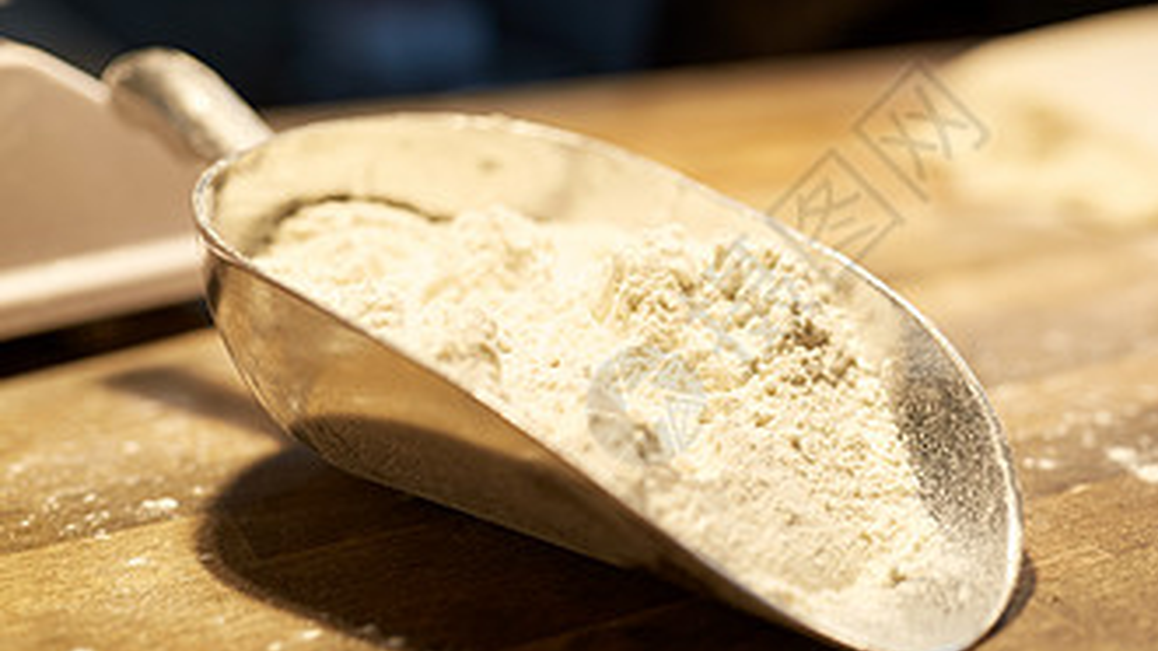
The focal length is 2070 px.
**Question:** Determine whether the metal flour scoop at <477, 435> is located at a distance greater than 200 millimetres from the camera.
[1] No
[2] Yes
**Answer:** 2

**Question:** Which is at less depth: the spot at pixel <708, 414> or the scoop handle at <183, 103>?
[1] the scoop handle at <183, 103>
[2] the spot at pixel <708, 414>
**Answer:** 2

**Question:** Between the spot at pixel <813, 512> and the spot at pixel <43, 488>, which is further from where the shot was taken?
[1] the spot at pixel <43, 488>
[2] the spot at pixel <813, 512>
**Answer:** 1

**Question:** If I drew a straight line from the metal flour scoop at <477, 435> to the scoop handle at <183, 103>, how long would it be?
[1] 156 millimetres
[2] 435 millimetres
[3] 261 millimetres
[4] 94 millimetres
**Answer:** 1

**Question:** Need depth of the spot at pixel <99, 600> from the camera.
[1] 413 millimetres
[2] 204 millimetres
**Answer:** 1

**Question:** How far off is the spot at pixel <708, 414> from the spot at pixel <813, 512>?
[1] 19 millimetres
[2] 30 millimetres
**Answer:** 2

